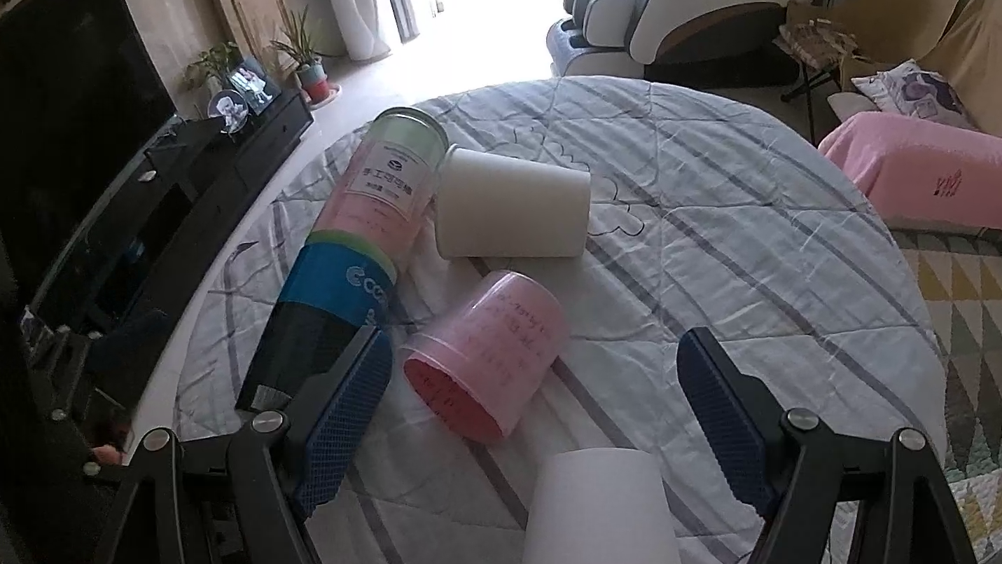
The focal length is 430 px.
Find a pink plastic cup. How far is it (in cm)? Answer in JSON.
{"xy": [477, 365], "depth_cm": 16.8}
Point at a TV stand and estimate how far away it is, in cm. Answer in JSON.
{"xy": [192, 175], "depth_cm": 123.8}
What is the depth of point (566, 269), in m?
0.263
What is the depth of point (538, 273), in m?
0.264
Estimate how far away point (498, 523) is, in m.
0.163
